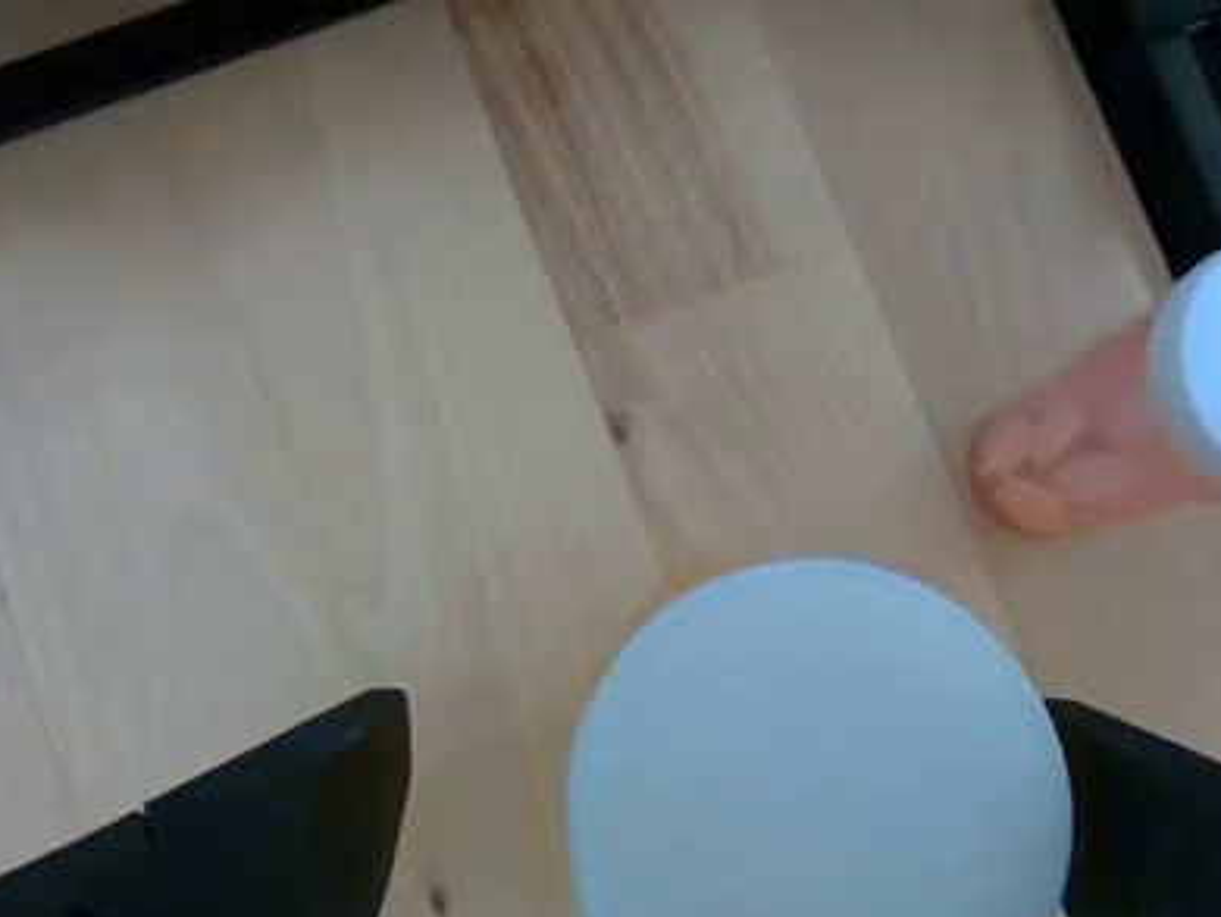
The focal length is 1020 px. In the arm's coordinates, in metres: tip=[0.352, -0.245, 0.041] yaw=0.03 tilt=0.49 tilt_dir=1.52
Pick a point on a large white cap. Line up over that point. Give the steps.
Large white cap: at (824, 799)
Where the gripper would land: (722, 749)
Gap right in the picture ≈ 0.005 m
Gap up in the picture ≈ -0.004 m
Picture right, in the arm's axes = (cos(yaw), sin(yaw)) = (cos(0.03), sin(0.03)) = (1.000, 0.030)
Picture up, in the arm's axes = (-sin(yaw), cos(yaw)) = (-0.030, 1.000)
Move = gap right · picture right + gap up · picture up = 0.005 · (1.000, 0.030) + (-0.004) · (-0.030, 1.000) = (0.005, -0.004) m
Target = tip + move = (0.352, -0.245) + (0.005, -0.004) = (0.357, -0.249) m
Length of the move = √(0.005² + (-0.004)²) = 0.006 m
Lined up to begin with (within 0.02 m)? 0.006 < 0.02, so yes
